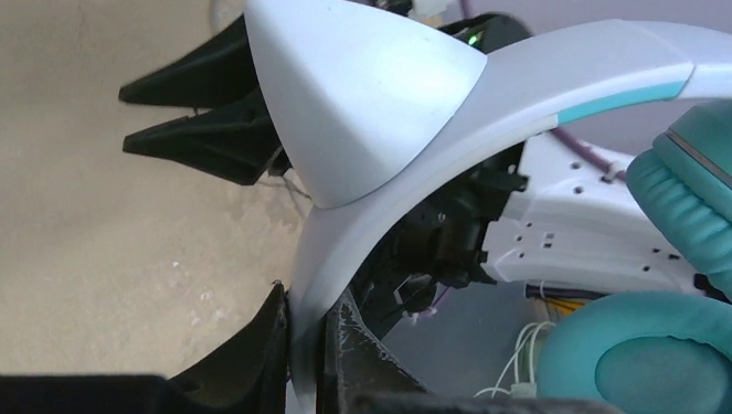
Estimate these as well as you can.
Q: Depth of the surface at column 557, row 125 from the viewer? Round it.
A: 4 in
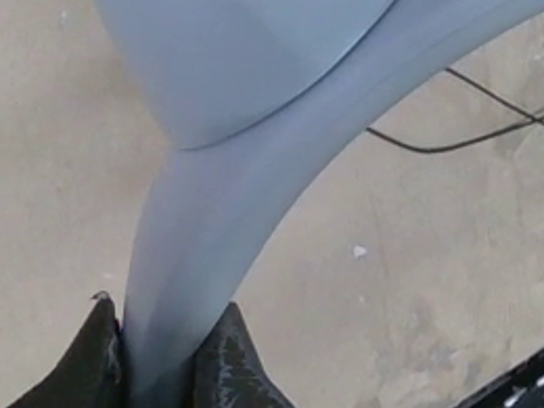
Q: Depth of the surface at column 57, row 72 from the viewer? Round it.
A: 12 in
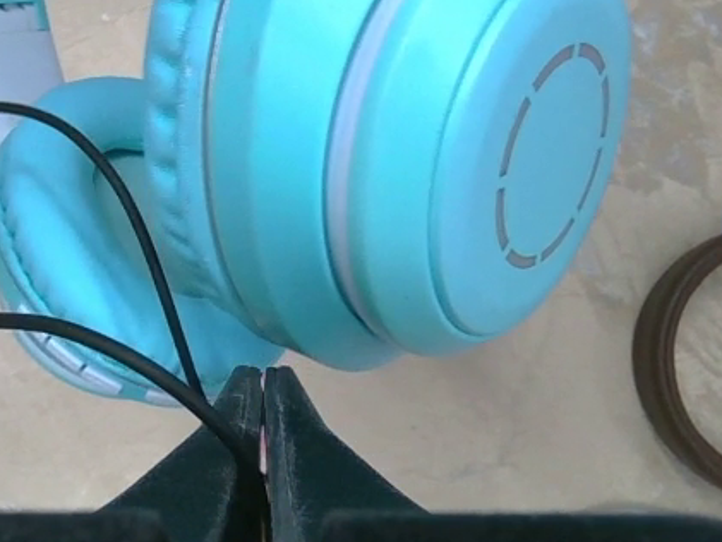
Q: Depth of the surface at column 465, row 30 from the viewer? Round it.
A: 4 in
